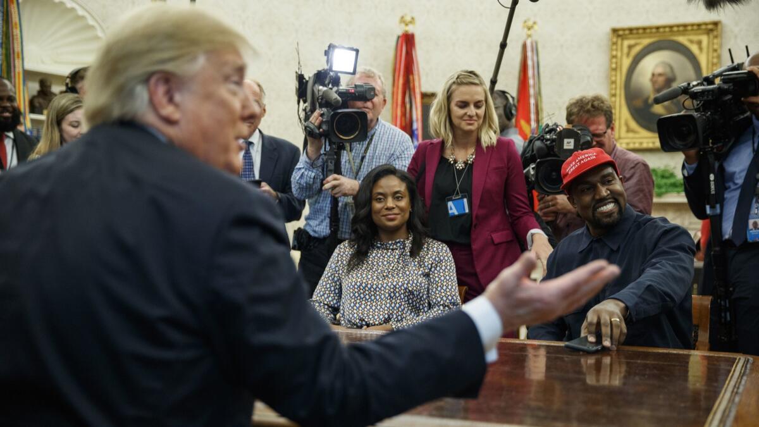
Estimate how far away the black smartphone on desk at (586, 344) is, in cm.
205.1
